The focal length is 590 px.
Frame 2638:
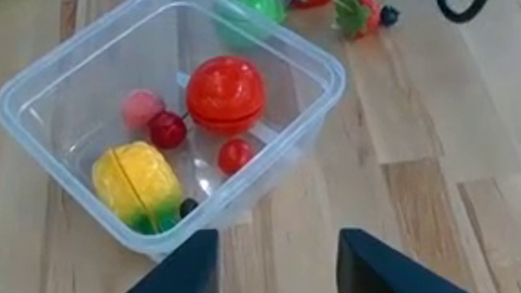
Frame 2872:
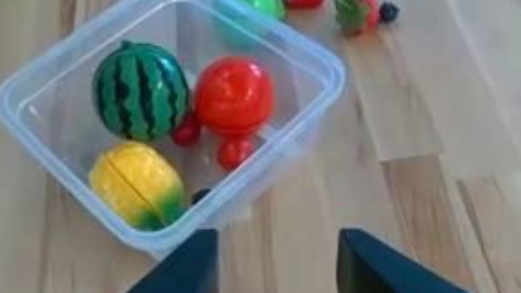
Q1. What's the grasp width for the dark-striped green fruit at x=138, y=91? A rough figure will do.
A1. 6 cm

